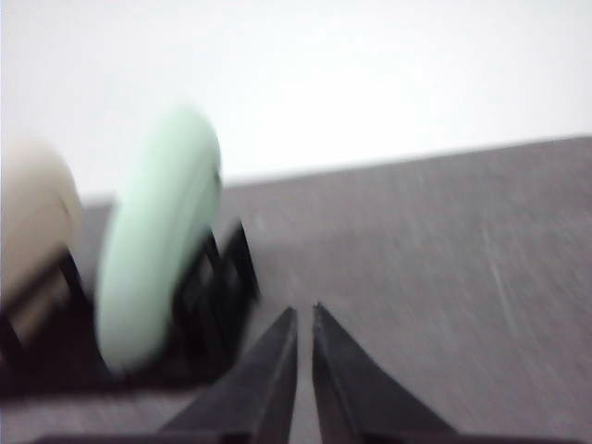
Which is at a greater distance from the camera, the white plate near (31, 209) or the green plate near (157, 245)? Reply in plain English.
Comparing how far the white plate near (31, 209) and the green plate near (157, 245) are from the camera, the farther is the white plate.
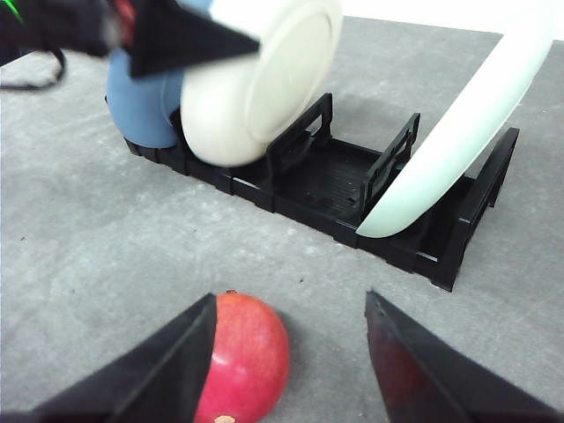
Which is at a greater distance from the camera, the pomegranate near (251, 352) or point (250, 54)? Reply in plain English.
Comparing how far the pomegranate near (251, 352) and point (250, 54) are from the camera, the farther is point (250, 54).
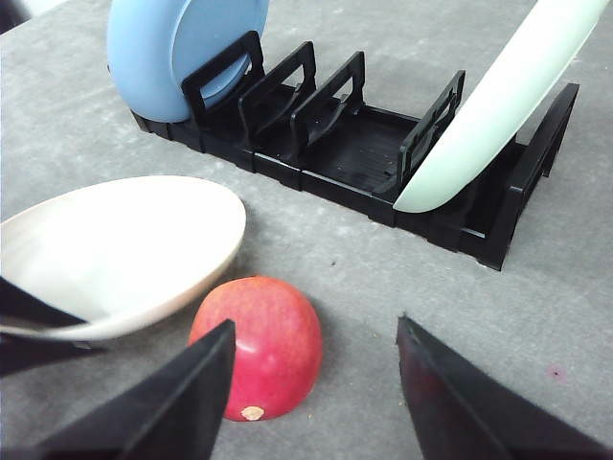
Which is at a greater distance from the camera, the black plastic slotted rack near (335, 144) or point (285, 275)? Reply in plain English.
Comparing how far the black plastic slotted rack near (335, 144) and point (285, 275) are from the camera, the farther is the black plastic slotted rack near (335, 144).
